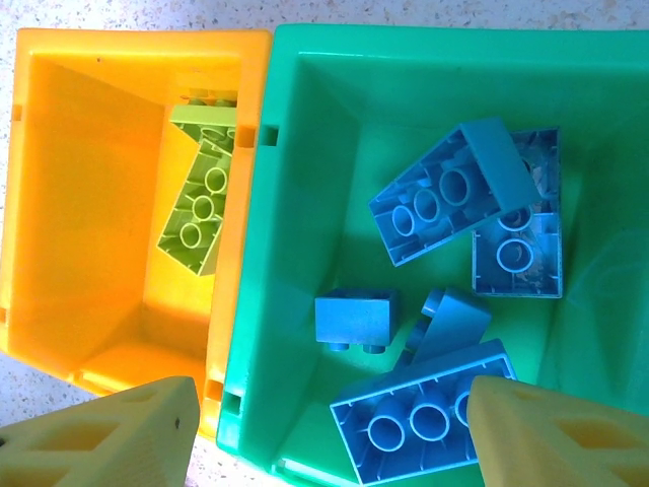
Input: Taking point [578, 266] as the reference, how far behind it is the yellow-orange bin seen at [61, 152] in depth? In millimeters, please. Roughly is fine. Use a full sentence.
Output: The depth of the yellow-orange bin seen at [61, 152] minus the depth of point [578, 266] comes out to 34 mm.
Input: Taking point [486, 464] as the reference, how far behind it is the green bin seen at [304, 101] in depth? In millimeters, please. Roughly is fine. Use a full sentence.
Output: The depth of the green bin seen at [304, 101] minus the depth of point [486, 464] comes out to 45 mm.
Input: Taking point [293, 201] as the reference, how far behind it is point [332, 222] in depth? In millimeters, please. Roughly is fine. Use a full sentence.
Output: The depth of point [332, 222] minus the depth of point [293, 201] comes out to 42 mm.
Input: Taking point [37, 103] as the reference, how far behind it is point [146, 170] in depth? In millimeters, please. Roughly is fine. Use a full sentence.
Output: The depth of point [146, 170] minus the depth of point [37, 103] comes out to 61 mm.
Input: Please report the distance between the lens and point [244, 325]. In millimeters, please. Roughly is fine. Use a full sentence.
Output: Looking through the camera, point [244, 325] is about 131 mm away.
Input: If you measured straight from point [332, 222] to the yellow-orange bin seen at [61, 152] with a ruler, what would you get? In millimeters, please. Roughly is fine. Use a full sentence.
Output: A string stretched from point [332, 222] to the yellow-orange bin seen at [61, 152] would measure 128 mm.
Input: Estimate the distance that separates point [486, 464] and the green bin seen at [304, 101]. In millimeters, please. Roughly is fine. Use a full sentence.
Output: Point [486, 464] and the green bin seen at [304, 101] are 112 mm apart.
